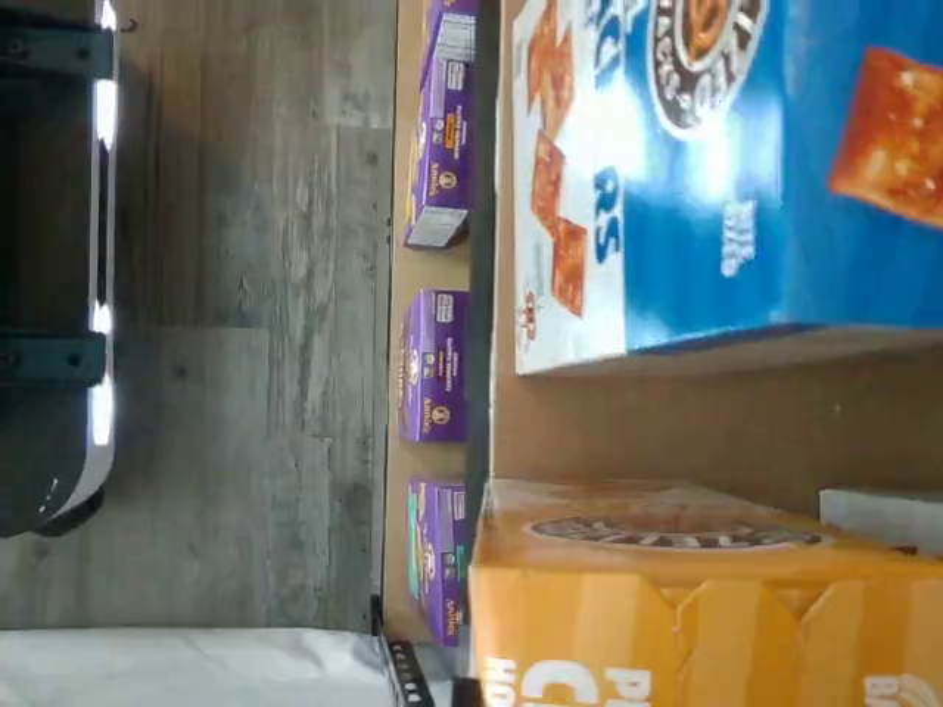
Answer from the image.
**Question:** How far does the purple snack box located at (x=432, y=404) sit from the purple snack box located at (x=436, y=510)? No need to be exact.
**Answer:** 0.10 m

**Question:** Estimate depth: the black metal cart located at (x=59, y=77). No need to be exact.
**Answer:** 0.68 m

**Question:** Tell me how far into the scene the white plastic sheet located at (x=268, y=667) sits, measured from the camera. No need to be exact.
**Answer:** 0.96 m

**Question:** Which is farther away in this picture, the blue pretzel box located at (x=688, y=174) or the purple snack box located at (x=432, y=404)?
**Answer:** the purple snack box

